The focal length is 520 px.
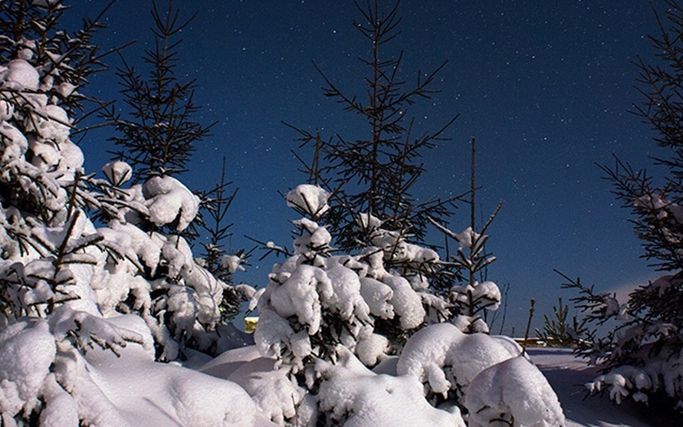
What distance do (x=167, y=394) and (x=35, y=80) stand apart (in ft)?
10.3

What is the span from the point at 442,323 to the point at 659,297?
16.1ft

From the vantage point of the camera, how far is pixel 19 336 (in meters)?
3.45

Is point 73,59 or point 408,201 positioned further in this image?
point 408,201

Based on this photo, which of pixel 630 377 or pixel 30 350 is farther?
pixel 630 377

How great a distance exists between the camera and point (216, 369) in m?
5.90

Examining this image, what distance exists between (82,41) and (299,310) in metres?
4.57

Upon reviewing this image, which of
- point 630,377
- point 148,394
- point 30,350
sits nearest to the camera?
point 30,350

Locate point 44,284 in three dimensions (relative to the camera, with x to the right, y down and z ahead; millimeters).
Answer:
(-2117, 481, 3875)

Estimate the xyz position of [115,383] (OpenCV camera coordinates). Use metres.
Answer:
(-1.69, 1.25, 4.14)

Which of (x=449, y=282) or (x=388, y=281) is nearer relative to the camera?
(x=388, y=281)

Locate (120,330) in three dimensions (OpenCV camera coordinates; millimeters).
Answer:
(-1628, 841, 4033)

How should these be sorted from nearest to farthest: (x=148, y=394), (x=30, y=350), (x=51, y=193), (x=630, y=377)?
(x=30, y=350) → (x=148, y=394) → (x=51, y=193) → (x=630, y=377)

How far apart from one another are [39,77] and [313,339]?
12.7ft

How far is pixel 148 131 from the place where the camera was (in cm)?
821

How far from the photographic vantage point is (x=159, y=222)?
6748 mm

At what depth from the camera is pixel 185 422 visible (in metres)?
4.04

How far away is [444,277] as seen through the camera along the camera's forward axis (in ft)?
30.5

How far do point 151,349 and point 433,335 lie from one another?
281cm

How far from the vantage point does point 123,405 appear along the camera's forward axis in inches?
154

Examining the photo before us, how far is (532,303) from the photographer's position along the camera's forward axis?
45.5ft

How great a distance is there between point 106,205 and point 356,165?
4.17m

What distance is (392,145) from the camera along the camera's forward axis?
8.66m
